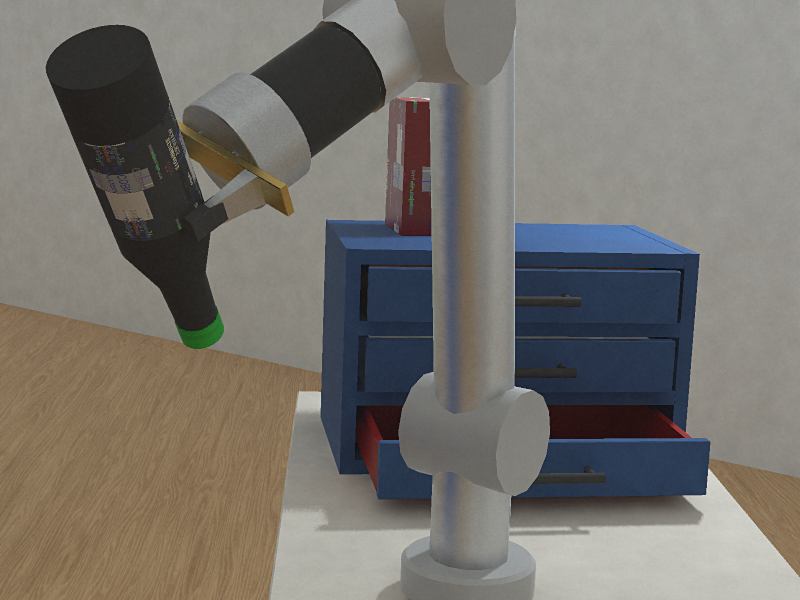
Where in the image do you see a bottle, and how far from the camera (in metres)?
(138, 166), 0.793 metres

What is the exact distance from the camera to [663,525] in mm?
1433

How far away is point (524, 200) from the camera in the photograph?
4315mm

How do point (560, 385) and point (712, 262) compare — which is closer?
point (560, 385)

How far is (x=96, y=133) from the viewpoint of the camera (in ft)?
2.539

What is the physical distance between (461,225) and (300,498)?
46.7 centimetres

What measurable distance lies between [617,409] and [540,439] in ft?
1.692

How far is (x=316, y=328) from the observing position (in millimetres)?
4887

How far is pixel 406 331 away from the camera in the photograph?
1539 millimetres

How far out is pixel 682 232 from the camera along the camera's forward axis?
401.5 centimetres

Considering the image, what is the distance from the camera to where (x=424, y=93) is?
176.57 inches

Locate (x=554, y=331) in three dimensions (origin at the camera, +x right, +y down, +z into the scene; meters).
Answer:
(0.176, 0.036, 1.565)

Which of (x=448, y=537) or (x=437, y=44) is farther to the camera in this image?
(x=448, y=537)

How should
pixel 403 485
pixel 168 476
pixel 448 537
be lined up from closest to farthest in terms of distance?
pixel 448 537 < pixel 403 485 < pixel 168 476

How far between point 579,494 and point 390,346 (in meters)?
0.263

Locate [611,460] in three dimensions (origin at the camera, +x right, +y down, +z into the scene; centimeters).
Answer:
(22.4, 17.0, 145.5)

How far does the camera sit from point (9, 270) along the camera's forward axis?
5853 millimetres

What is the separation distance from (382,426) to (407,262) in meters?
0.241
